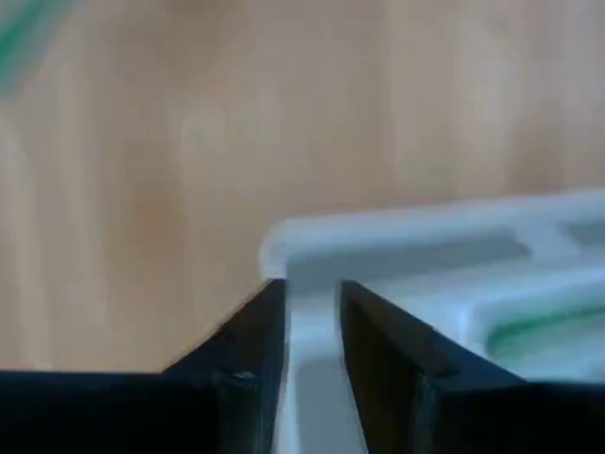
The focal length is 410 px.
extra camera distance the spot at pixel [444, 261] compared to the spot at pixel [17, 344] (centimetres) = 7
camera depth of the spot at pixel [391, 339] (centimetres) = 7
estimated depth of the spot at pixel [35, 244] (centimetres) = 22
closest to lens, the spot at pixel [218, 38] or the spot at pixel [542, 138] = spot at pixel [218, 38]
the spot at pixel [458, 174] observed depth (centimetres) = 29
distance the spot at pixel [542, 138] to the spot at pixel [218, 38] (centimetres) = 24
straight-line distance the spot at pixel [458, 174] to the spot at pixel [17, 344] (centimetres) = 30
